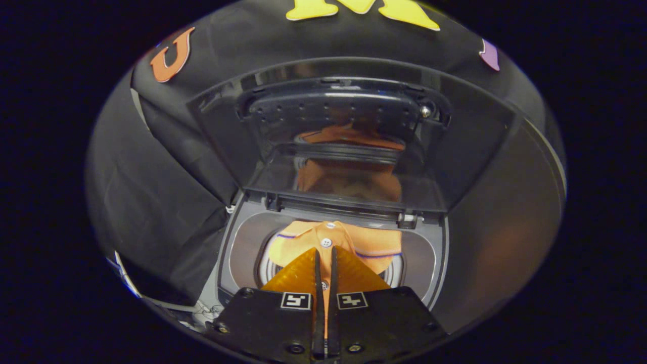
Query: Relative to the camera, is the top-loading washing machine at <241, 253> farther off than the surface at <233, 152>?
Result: yes
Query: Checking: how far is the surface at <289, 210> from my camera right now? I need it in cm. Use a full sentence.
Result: The distance between the lens and the surface at <289, 210> is 24.5 cm.
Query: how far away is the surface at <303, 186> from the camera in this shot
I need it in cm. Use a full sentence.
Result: Along the camera's viewing axis, the surface at <303, 186> is 22.0 cm out.
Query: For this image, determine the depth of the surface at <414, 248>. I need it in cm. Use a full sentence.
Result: The z-distance from the camera to the surface at <414, 248> is 20.4 cm.
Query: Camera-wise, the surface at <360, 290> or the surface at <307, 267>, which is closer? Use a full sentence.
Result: From the camera's viewpoint, the closer of the surface at <360, 290> and the surface at <307, 267> is the surface at <360, 290>.
